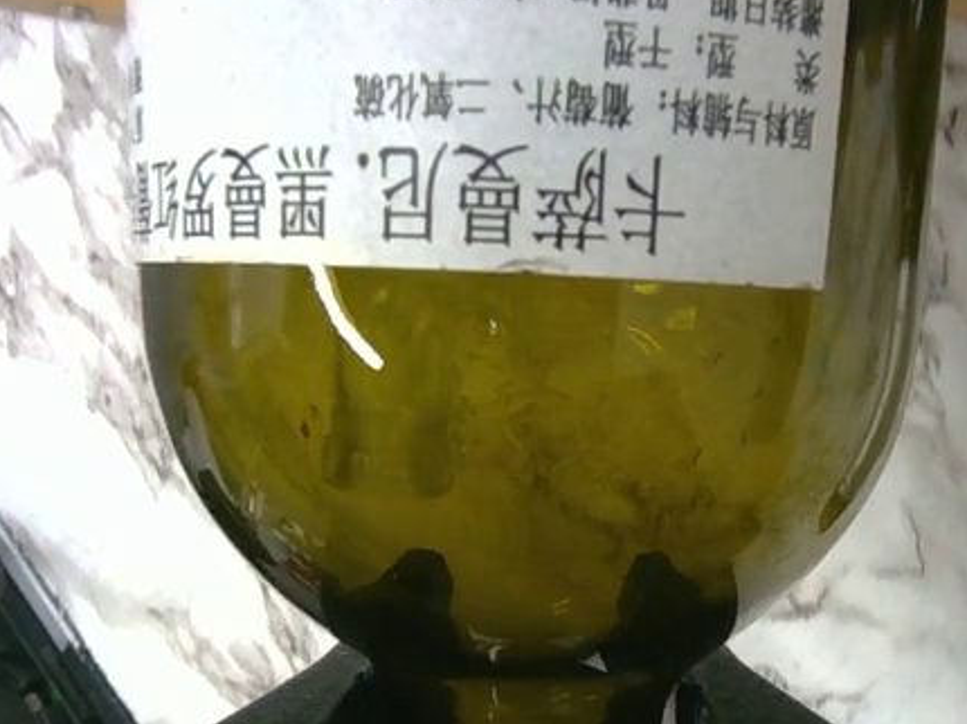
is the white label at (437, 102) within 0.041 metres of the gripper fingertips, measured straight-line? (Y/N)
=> N
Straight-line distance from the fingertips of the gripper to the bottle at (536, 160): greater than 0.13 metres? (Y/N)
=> N
